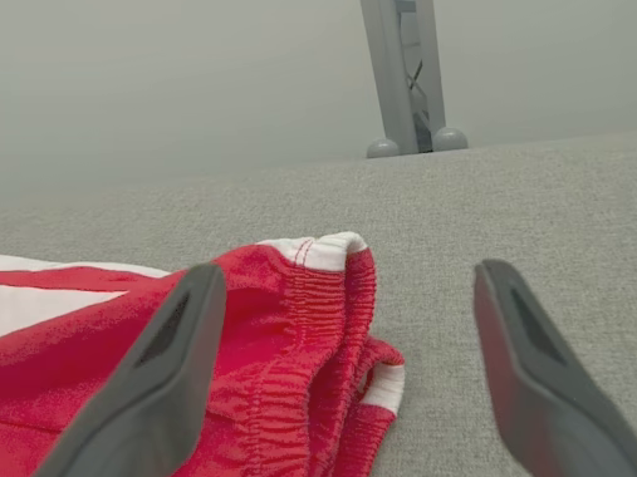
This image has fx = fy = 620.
I'd like the distance from the camera to the spot at pixel <82, 146>. Answer: The camera is 74.1 centimeters from the spot at pixel <82, 146>.
Could you estimate how far the spot at pixel <388, 416> is from the camera? Answer: Around 20.8 centimeters.
Farther one, the spot at pixel <302, 343> or the spot at pixel <27, 94>? Answer: Looks like the spot at pixel <27, 94>.
